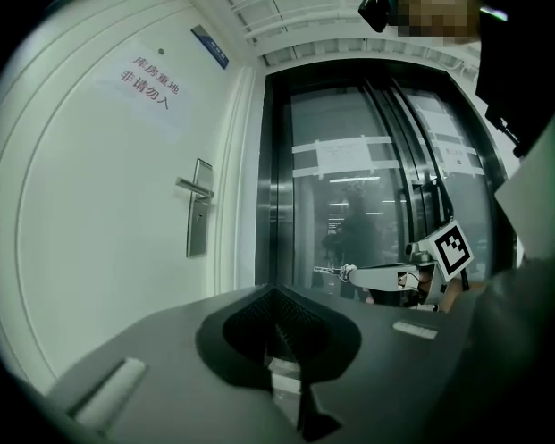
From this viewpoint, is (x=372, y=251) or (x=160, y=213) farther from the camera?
(x=372, y=251)

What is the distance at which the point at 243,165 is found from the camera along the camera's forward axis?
56.3cm

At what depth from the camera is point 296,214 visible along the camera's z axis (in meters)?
0.781

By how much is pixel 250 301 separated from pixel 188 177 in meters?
0.434

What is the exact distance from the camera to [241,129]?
21.49 inches

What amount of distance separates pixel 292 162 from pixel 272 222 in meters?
0.416

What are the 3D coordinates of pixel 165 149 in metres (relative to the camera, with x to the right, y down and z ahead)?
(-0.312, -0.202, 0.281)

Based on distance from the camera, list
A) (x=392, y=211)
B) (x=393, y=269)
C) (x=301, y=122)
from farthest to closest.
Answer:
(x=301, y=122) → (x=392, y=211) → (x=393, y=269)

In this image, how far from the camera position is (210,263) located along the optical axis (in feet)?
1.416

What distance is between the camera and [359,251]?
2.126ft

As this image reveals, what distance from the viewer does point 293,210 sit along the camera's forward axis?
78.9 centimetres

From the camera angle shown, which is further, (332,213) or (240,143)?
(332,213)

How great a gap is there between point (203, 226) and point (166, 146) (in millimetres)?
274

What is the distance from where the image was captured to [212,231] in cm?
44.1

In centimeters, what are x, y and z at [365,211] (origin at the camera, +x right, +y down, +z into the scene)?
(47.9, -5.7, 65.5)

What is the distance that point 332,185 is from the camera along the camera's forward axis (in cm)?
72.7

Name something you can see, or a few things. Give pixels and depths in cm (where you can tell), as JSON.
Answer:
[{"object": "lock plate", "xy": [199, 215], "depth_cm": 40.2}, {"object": "key", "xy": [325, 270]}]

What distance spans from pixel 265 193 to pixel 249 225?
200 mm
